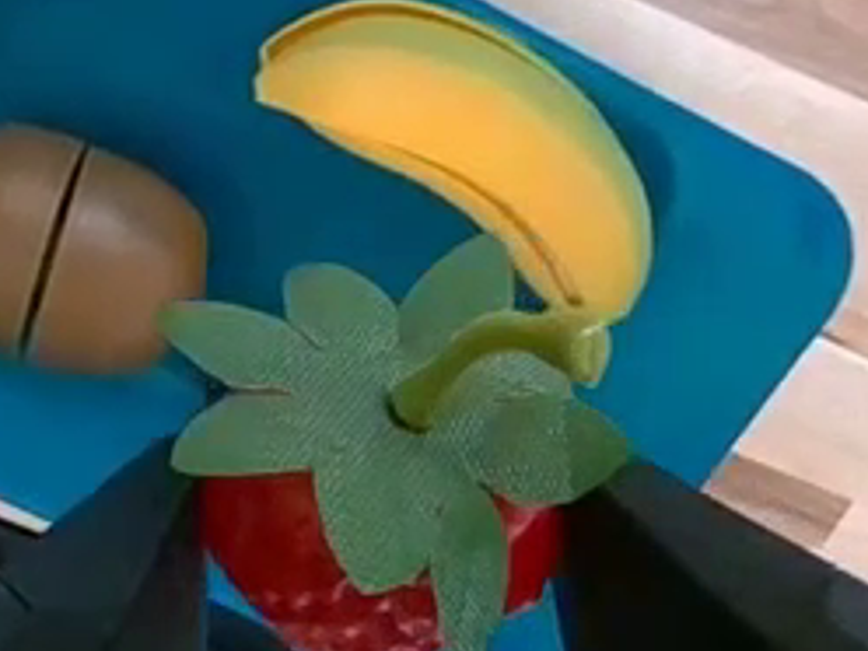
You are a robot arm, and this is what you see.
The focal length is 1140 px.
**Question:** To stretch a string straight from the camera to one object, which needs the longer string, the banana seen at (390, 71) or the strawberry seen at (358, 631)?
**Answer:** The banana

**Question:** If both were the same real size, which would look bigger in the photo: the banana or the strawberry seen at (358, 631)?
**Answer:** The strawberry

